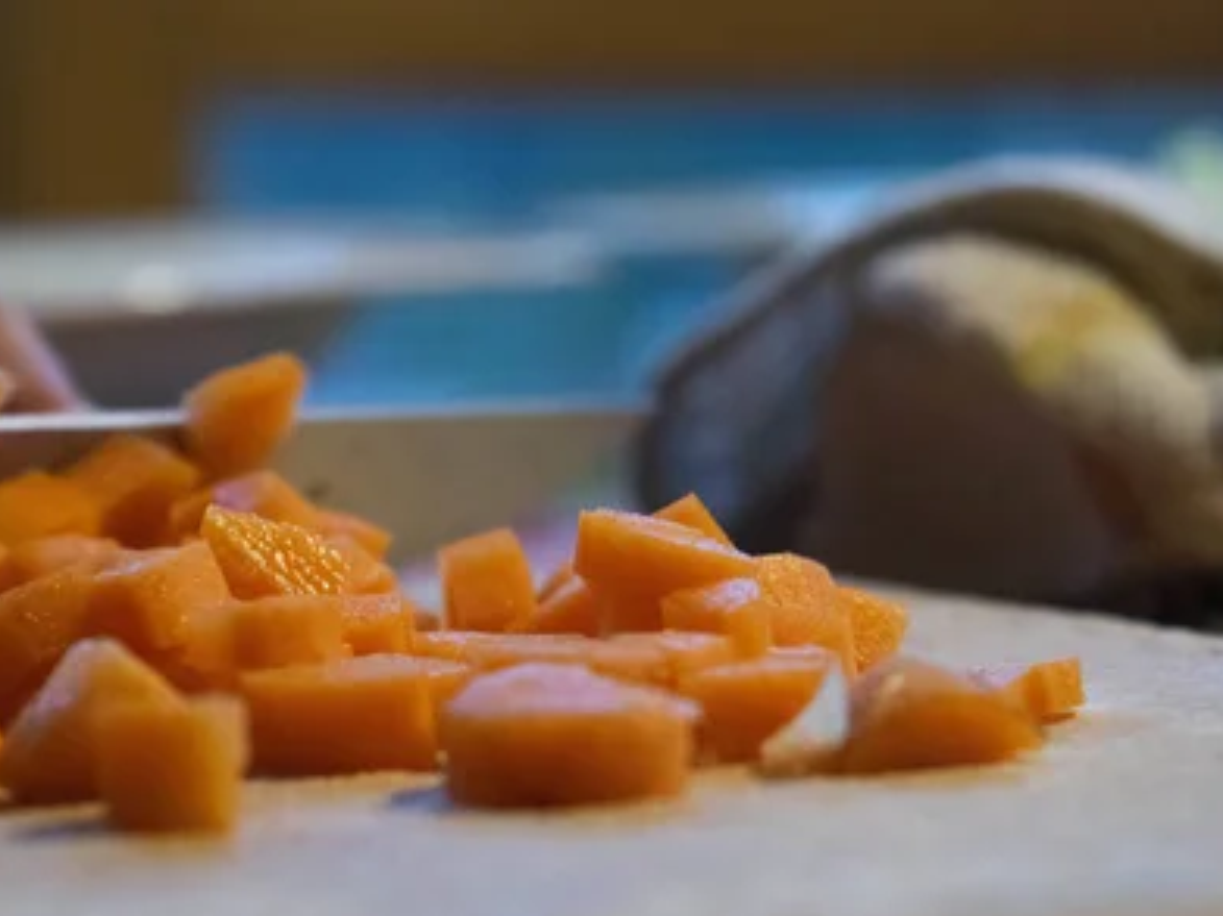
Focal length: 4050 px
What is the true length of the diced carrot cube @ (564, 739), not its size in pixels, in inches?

0.7 inches

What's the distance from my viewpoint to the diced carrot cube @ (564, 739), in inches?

12.1 inches

